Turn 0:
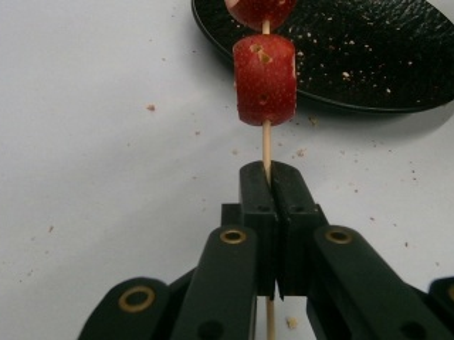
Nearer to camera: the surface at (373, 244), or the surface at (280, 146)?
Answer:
surface at (373, 244)
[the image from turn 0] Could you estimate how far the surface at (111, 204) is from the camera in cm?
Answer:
14.2
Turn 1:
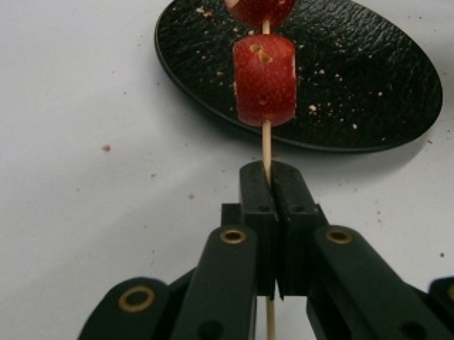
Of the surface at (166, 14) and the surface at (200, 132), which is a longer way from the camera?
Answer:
surface at (166, 14)
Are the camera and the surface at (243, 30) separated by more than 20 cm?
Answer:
Yes
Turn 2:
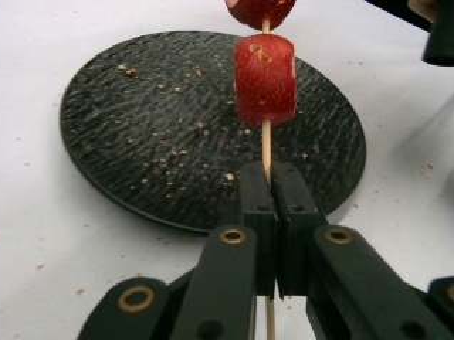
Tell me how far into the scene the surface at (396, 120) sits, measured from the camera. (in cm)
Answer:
27.9
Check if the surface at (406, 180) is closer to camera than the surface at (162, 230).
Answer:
No
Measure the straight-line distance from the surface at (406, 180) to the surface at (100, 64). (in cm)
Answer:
24.6
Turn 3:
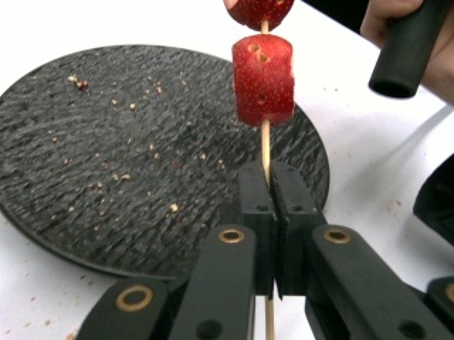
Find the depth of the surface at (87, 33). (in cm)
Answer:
29.6
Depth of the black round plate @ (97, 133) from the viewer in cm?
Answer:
19.7
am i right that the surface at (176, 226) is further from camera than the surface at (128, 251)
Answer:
Yes
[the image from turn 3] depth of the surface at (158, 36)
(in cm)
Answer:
32.4
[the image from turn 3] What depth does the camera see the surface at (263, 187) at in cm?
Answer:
9.1
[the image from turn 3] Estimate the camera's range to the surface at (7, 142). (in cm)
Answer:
16.6
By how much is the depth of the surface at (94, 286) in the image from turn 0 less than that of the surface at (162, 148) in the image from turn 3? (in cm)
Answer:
8.3
